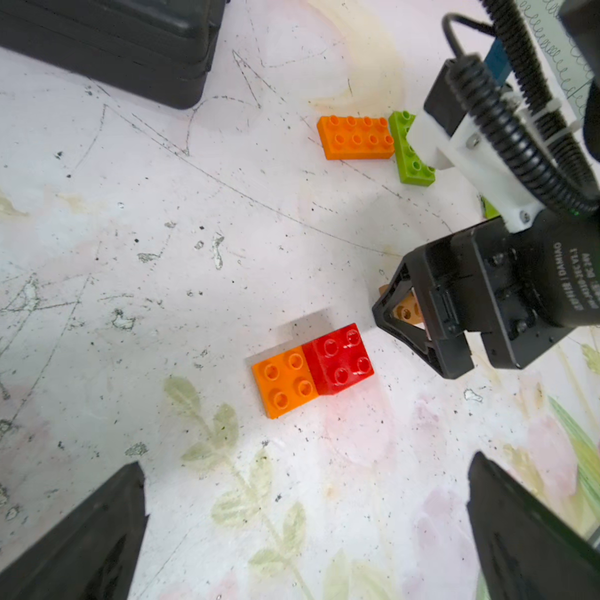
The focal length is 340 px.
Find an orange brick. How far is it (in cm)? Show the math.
Location: (353, 136)
Edges: (355, 117), (356, 158)
Size in pixels = sqrt((356 - 355)**2 + (158 - 117)**2) = 41 px
Physical size ~ 3.1 cm
Distance from the camera = focal length * physical size / size in pixels = 340 * 3.1 / 41 = 25.7 cm
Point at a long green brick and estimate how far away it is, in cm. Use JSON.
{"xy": [417, 176], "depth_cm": 29.0}
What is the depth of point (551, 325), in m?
0.17
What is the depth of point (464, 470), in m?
0.24
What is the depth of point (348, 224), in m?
0.26
